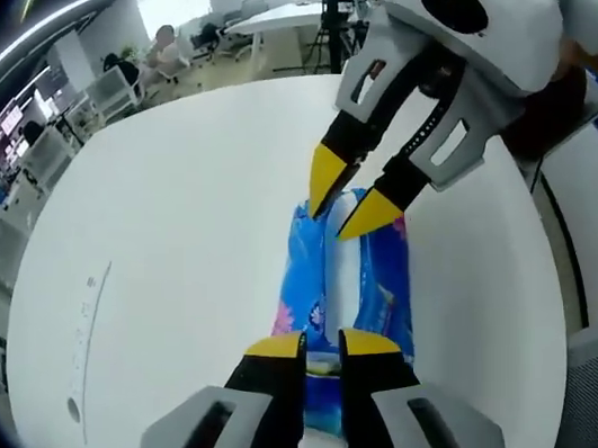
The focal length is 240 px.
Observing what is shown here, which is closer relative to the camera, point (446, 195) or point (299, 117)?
point (446, 195)

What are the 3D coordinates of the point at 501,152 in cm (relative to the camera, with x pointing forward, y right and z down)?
(25.4, 30.5, -11.2)

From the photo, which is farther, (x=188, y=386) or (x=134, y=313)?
(x=134, y=313)

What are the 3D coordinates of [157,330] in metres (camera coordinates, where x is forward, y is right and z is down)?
(0.196, -0.148, 0.107)

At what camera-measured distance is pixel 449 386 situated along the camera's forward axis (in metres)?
0.13

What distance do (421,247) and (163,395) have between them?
0.952 ft

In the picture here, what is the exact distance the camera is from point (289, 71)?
2227mm

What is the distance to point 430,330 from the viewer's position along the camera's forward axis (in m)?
0.16

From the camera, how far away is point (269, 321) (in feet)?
0.62

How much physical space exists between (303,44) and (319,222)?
311.8 centimetres

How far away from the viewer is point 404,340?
13.0cm

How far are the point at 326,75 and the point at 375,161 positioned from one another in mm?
285

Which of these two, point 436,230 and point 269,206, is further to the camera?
point 269,206

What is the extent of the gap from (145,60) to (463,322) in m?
3.44

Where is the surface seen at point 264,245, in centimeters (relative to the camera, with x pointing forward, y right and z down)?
(23.1, -3.4, 2.1)

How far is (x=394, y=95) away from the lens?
0.323ft

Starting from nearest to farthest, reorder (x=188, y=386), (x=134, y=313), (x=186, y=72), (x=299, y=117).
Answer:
(x=188, y=386)
(x=134, y=313)
(x=299, y=117)
(x=186, y=72)

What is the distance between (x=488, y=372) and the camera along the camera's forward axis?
0.13 m

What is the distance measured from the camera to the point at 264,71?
232.0cm

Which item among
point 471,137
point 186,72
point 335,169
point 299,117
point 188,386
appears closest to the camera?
point 471,137

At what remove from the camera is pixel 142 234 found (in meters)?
0.27

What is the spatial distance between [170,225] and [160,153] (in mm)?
187

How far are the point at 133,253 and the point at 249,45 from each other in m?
4.19
